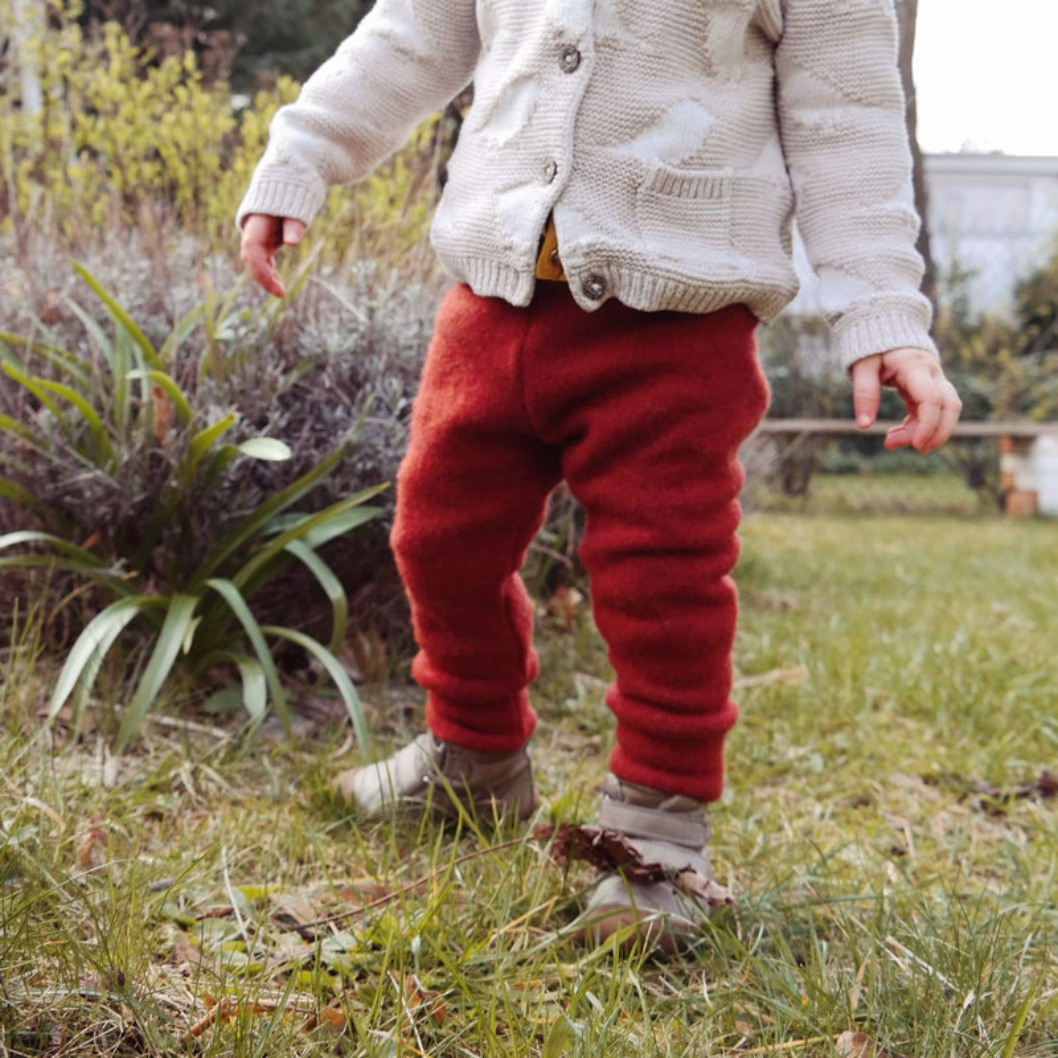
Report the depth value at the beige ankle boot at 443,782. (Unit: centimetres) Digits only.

115.3

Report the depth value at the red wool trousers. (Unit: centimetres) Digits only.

106.9

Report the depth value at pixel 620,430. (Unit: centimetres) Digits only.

106.3

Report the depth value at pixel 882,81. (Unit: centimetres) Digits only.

106.3

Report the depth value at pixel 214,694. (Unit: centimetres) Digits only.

140.7

